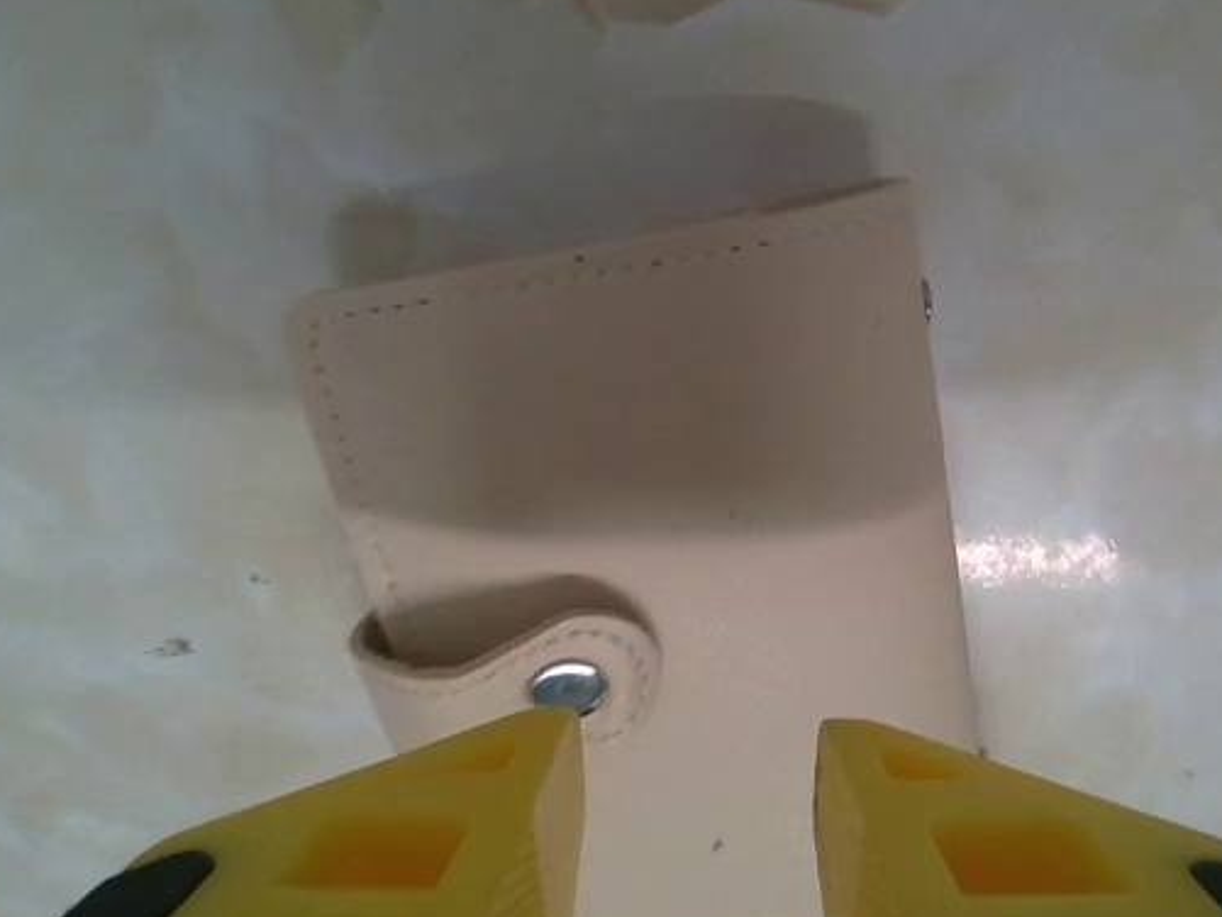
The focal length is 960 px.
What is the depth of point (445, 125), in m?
0.12
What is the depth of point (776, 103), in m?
0.12
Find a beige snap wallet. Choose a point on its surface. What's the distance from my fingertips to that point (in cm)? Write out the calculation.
Where the fingertips would meet: at (701, 760), depth ≈ 9.4 cm
Beige snap wallet: at (642, 493), depth ≈ 11.6 cm
Forward = object depth - fingertip depth = 11.6 - 9.4 = 2.2 cm
Right of the fingertips ≈ -0.7 cm
Down from the fingertips ≈ -2.4 cm
Straight-line distance = √(forward² + right² + down²) = √(2.2² + (-0.7)² + (-2.4)²) = 3.3 cm
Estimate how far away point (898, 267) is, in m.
0.11
